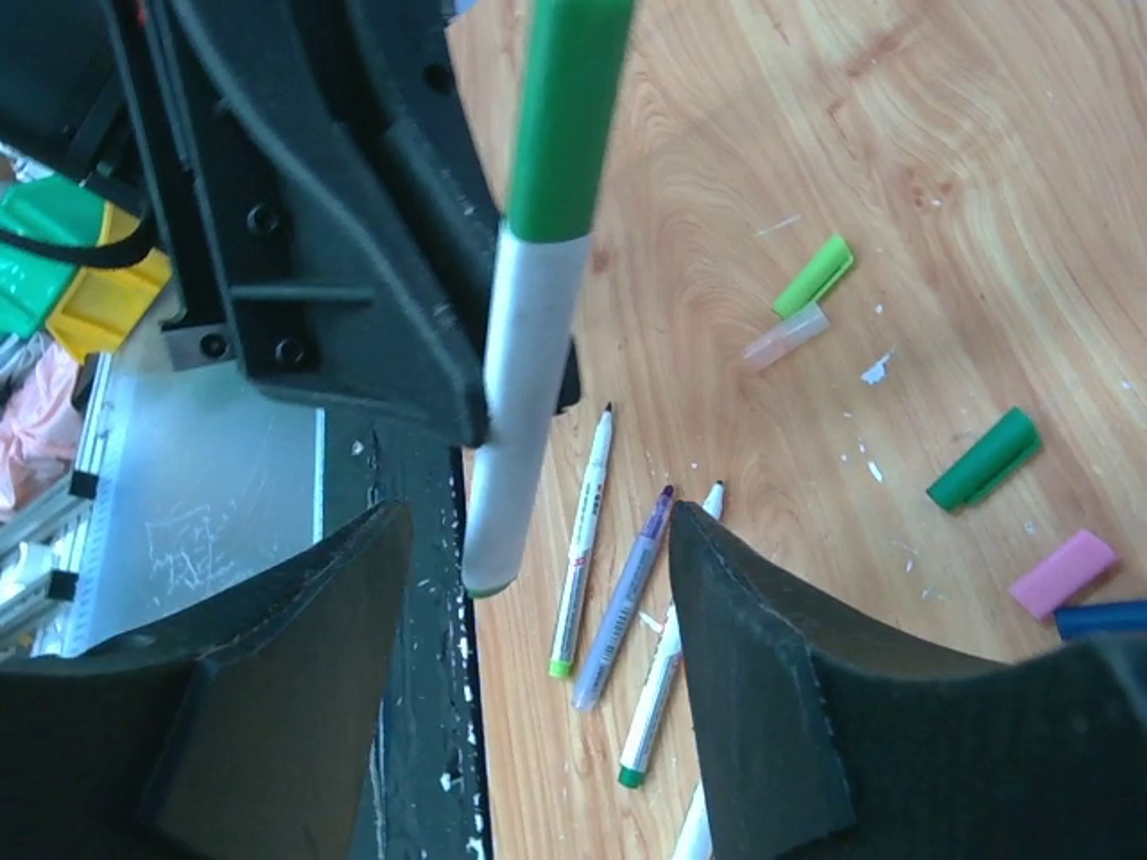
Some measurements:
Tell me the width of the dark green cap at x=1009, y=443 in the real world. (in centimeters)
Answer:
1.5cm
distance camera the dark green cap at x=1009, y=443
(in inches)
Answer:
9.3in
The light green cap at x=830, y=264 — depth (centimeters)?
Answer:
30.2cm
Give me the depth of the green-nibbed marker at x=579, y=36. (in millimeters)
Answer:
78mm
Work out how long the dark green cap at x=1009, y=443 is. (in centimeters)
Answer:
4.0cm
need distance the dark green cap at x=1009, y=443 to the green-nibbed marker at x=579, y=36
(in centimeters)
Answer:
22.4cm
